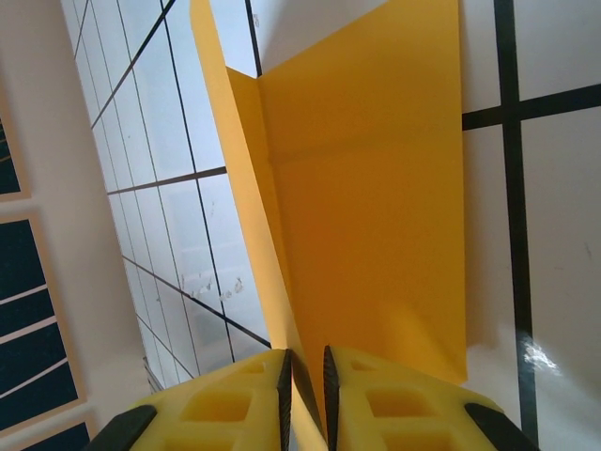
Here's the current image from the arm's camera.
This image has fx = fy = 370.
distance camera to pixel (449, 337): 4.1 inches.
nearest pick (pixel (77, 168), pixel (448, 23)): Pixel (448, 23).
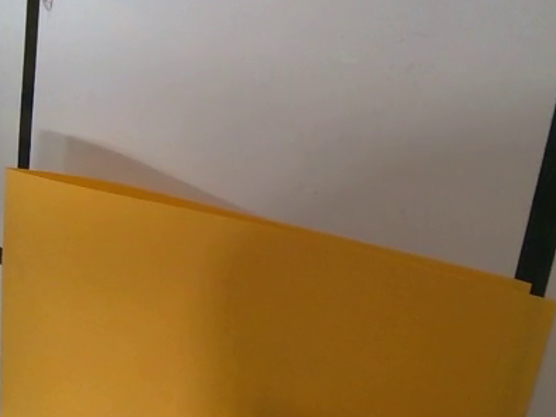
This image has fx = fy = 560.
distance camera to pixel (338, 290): 3.3 inches.
